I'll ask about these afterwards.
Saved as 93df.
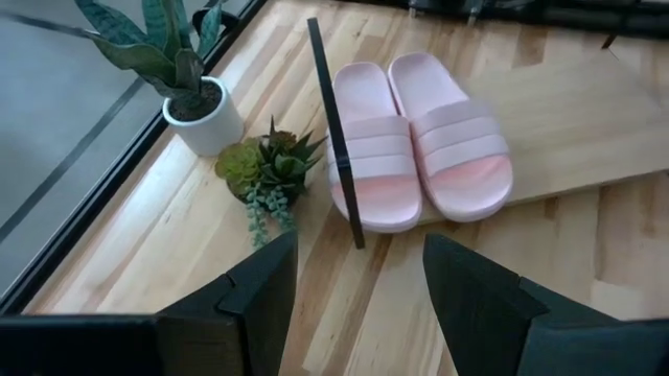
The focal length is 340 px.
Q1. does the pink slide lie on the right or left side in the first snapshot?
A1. right

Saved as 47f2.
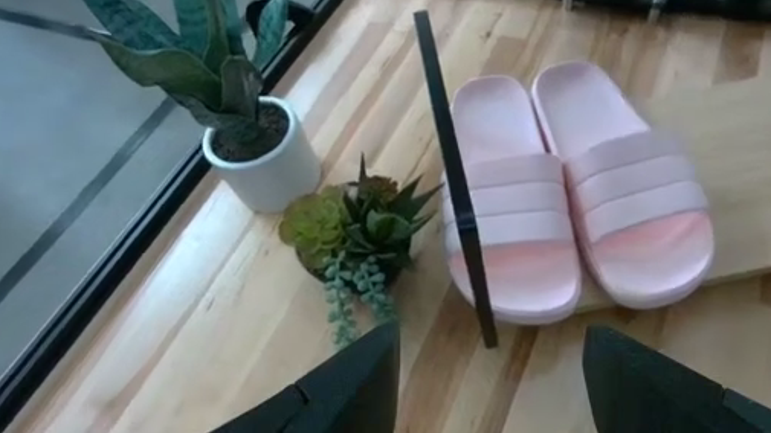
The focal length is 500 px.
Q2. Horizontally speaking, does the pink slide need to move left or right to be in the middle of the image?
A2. left

